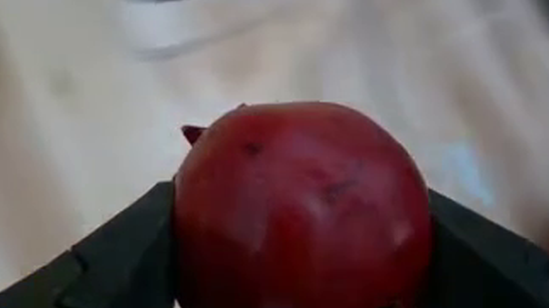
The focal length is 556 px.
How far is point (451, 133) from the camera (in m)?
0.332
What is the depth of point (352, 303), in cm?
7.8
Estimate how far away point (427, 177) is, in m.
0.323
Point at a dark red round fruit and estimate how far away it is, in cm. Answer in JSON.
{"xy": [301, 235], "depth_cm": 7.8}
